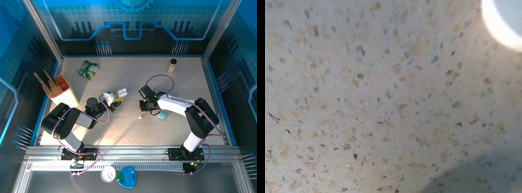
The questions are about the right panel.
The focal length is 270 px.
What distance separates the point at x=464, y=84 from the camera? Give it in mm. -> The camera is 112 millimetres from the point at x=464, y=84.
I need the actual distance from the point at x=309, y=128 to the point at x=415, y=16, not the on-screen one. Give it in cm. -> Straight line: 6.7 centimetres.
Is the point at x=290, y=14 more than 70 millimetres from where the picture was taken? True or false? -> True.
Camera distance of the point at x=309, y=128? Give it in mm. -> 121 millimetres.
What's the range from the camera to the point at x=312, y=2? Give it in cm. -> Approximately 12.0 centimetres.
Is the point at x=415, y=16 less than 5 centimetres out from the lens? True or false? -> False.
